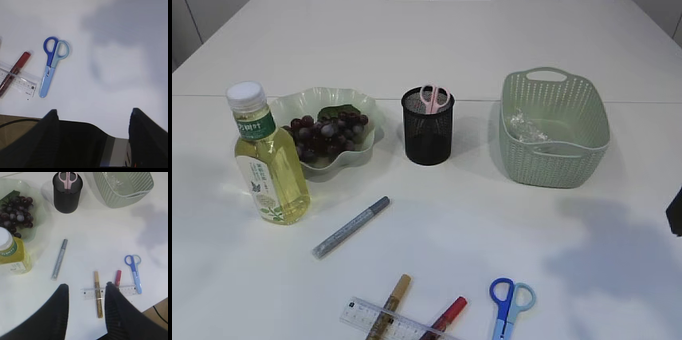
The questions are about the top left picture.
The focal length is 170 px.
Input: If I'm looking through this camera, how far away is the blue scissors seen at (50, 66)?
Output: About 329 millimetres from the camera.
Input: distance from camera to pixel (65, 114)?
Output: The camera is 350 millimetres from pixel (65, 114).
Input: depth from camera for pixel (133, 146)
Output: Roughly 109 millimetres from the viewpoint.
Input: In terms of distance from the camera, by what margin does pixel (54, 14) exceed pixel (153, 123)?
Output: Roughly 221 millimetres.
Input: Please compare pixel (6, 66) and pixel (93, 32) and say which is nearer to the camera.
Output: Pixel (93, 32) is closest.
